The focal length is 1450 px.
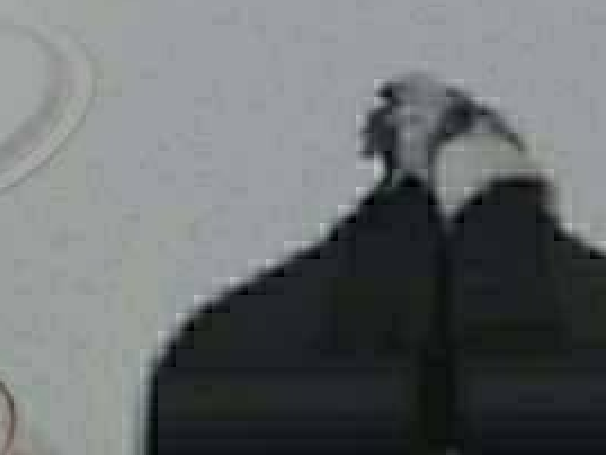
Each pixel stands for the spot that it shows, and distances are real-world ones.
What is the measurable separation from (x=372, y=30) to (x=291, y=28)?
0.171 ft

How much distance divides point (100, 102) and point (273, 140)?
0.400 ft

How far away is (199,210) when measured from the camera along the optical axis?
0.781 meters

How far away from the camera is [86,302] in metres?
0.745

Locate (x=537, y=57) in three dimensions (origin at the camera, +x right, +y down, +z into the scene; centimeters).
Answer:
(13.4, -9.7, 82.3)

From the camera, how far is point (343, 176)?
0.778 metres

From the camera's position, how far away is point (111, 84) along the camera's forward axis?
0.884 m

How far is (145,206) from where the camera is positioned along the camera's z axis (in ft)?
2.602

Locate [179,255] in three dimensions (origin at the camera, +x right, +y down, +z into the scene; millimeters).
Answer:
(-62, 14, 758)

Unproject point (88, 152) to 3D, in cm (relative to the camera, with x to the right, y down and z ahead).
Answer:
(-11.9, -4.3, 83.9)

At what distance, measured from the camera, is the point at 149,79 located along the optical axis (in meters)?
0.881

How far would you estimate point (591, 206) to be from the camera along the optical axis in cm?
72.3

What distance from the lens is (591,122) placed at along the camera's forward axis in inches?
30.30

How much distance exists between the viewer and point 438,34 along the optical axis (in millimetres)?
859
